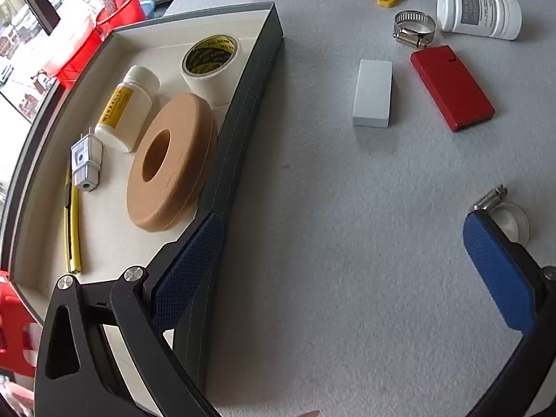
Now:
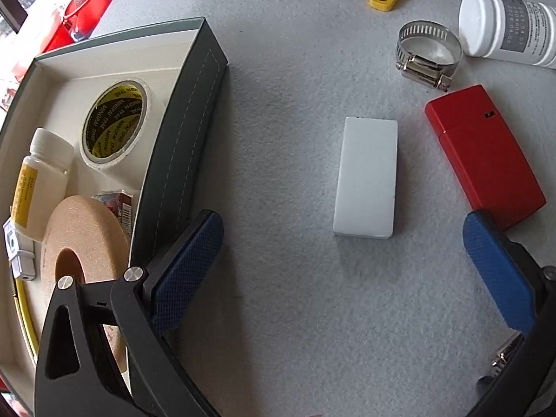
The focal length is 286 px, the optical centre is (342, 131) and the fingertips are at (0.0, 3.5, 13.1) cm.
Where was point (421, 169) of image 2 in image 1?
[408, 90]
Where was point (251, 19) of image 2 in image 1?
[296, 11]
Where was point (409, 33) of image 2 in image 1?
[402, 18]
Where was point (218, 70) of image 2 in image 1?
[279, 37]
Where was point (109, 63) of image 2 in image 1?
[190, 33]
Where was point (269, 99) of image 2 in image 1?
[311, 55]
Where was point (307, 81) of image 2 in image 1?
[336, 45]
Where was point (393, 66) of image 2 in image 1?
[391, 36]
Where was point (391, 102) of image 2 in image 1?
[389, 57]
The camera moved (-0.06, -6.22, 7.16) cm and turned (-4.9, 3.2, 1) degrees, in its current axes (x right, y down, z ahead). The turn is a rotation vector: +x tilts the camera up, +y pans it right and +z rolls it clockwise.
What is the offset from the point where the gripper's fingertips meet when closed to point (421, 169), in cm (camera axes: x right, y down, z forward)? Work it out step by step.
In image 1: (408, 90)
Lens distortion: small
Without the rotation = (408, 90) rotated by (4.9, -3.2, -1) degrees = (391, 64)
Disparity in y = 64 − 169 = -105 px
Pixels from centre = 64 − 131 = -67 px
Depth = (focal length × move down − pixels from centre × move ahead) / disparity = (286 × (-6.22) − (-67) × 7.16) / (-105) = (-1778.92 − (-479.72)) / (-105) = -1299.2 / (-105) = 12.4 cm
Right of the camera = (x − centre x) × depth / focal length = (421 − 342) × 12.4 / 286 = 3.4 cm
Down from the camera = (y − centre y) × depth / focal length = (169 − 131) × 12.4 / 286 = 1.6 cm
Offset = (right, down, depth) − fingertips = (3.4, 1.6, 12.4) − (0.0, 3.5, 13.1) = (3.4, -1.9, -0.7) cm
Would the fingertips close on that exact spot? no
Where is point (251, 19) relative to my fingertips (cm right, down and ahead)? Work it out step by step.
In image 1: (296, 11)
Lens distortion: too large to triangulate
Depth by eye ≈ 17.0 cm
Right of the camera ≈ -6.0 cm
Down from the camera ≈ -7.3 cm
Offset = (right, down, depth) − fingertips = (-6.0, -7.3, 17.0) − (0.0, 3.5, 13.1) = (-6.0, -10.8, 3.9) cm
Would the fingertips close on that exact spot? no
